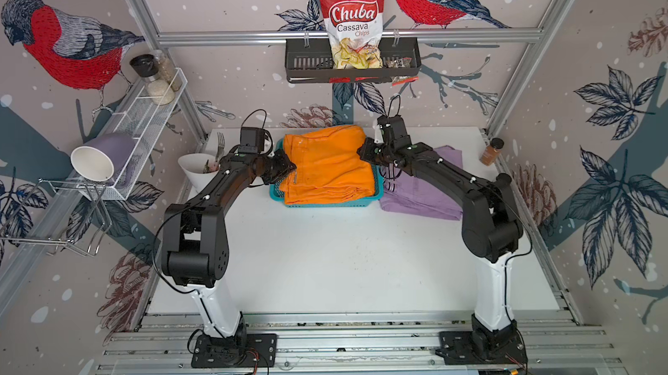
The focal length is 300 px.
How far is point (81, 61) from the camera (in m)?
0.709
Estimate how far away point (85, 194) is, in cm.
64.0
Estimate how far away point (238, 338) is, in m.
0.662
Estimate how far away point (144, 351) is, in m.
0.759
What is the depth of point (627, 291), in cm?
71.0
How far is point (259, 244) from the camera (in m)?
0.928
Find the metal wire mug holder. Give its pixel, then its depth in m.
(60, 214), 0.592 m
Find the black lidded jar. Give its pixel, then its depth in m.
(145, 65), 0.794 m
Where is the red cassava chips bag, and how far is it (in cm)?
(352, 13), 81.5 cm
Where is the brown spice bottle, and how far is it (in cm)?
(488, 157), 109.3 cm
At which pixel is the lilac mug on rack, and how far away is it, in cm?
(103, 158), 61.7 cm
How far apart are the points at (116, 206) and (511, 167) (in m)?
1.310
